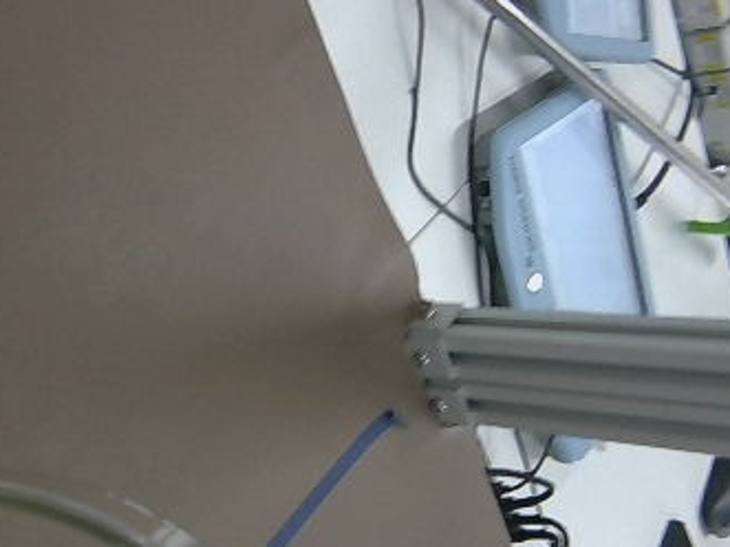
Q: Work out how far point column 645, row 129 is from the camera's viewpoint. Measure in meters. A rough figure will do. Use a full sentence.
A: In this image, the depth of point column 645, row 129 is roughly 0.91 meters.
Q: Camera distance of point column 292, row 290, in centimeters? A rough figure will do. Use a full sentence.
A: Looking through the camera, point column 292, row 290 is about 48 centimeters away.
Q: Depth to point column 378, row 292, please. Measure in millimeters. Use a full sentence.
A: Relative to the camera, point column 378, row 292 sits at a depth of 532 millimeters.
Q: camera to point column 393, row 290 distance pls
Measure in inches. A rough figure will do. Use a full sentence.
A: The range from the camera to point column 393, row 290 is 21 inches.
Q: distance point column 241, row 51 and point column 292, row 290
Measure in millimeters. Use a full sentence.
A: The distance separating point column 241, row 51 and point column 292, row 290 is roughly 112 millimeters.
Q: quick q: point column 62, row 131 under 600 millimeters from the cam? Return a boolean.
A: True
